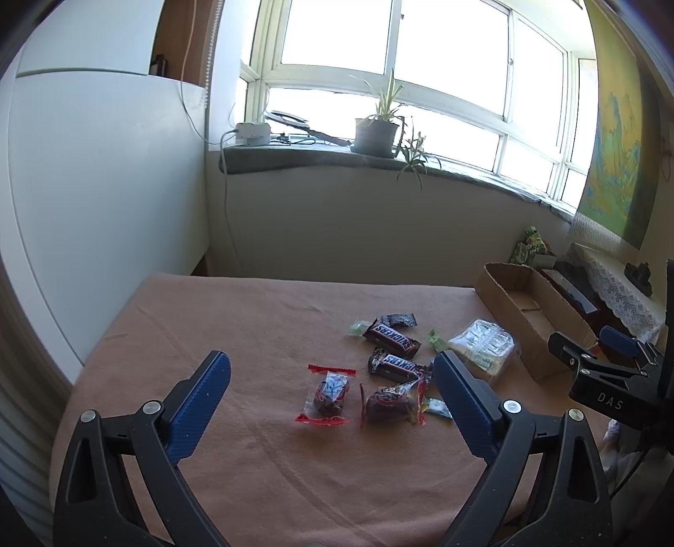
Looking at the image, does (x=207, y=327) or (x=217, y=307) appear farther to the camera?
(x=217, y=307)

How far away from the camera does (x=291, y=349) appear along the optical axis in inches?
12.82

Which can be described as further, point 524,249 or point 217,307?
point 524,249

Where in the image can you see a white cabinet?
[84,210]

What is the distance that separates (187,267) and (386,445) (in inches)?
25.55

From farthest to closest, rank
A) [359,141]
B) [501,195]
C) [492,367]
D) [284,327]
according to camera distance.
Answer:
[501,195], [359,141], [284,327], [492,367]

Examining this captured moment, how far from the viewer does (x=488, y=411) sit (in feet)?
0.21

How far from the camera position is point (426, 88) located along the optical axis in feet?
3.79

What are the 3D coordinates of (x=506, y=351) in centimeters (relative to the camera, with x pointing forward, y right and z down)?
(28.6, 23.7, 9.7)

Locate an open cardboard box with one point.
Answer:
(527,319)

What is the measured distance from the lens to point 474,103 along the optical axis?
1215mm

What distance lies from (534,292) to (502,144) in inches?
58.98

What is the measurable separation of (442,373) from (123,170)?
501mm

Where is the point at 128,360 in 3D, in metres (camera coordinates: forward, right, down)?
(0.254, -0.271, 0.107)

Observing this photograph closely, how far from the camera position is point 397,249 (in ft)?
2.80

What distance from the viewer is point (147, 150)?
0.36 metres

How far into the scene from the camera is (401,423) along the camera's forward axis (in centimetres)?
24.4

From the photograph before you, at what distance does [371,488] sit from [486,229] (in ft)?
3.10

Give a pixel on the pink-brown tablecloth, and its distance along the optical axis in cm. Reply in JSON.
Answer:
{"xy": [253, 462], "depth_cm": 18.9}

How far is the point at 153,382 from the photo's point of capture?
0.787ft
